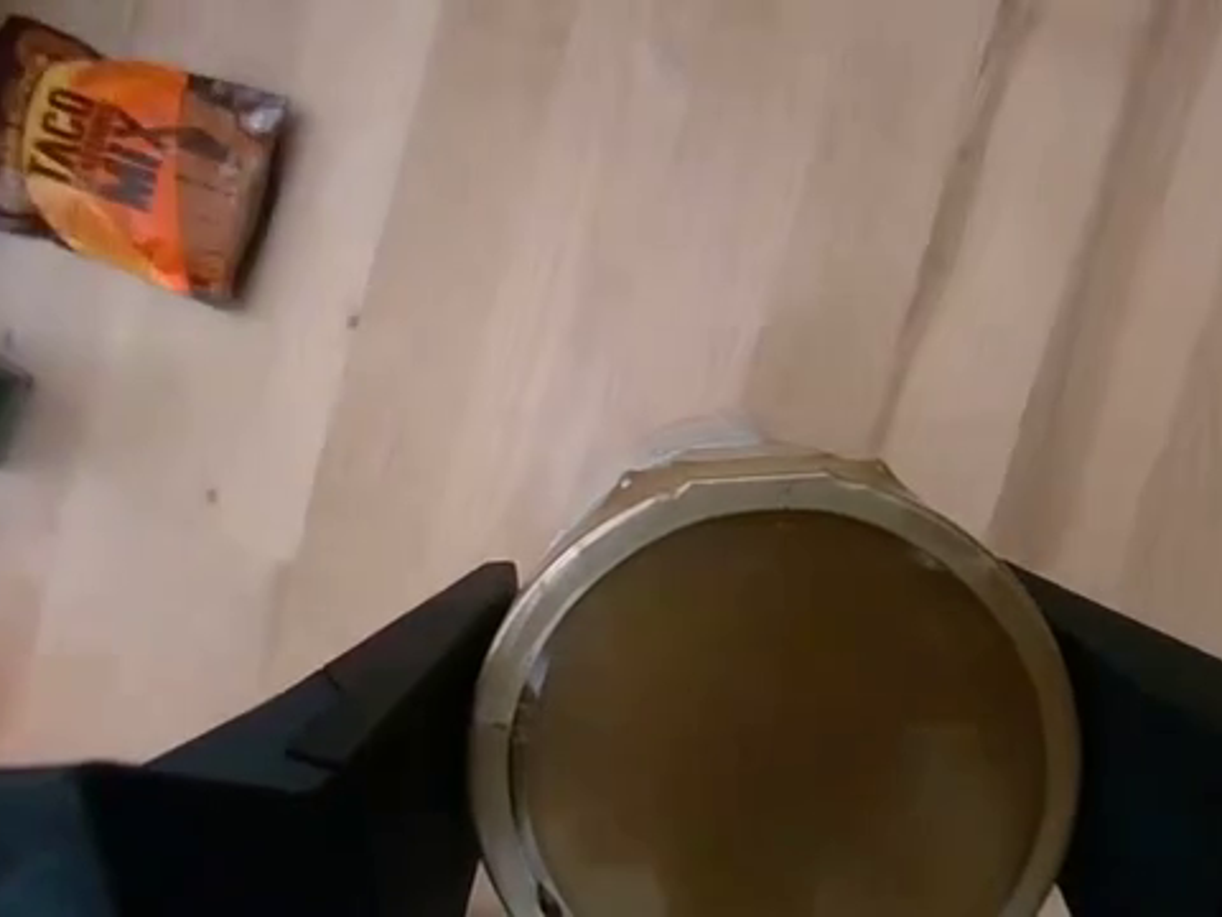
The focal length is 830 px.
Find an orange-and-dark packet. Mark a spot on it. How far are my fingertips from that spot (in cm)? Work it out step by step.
Where the fingertips would meet: at (734, 610), depth: about 11.0 cm
Orange-and-dark packet: at (110, 151), depth: about 28.9 cm
Forward = object depth - fingertip depth = 28.9 - 11.0 = 17.9 cm
Right of the fingertips: about -20.4 cm
Down from the fingertips: about -13.0 cm
Straight-line distance = sqrt(forward^2 + right^2 + down^2) = sqrt(17.9^2 + (-20.4)^2 + (-13.0)^2) = 30.1 cm
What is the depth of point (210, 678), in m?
0.309
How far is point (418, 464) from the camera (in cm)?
29.7
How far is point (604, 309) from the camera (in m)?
0.289
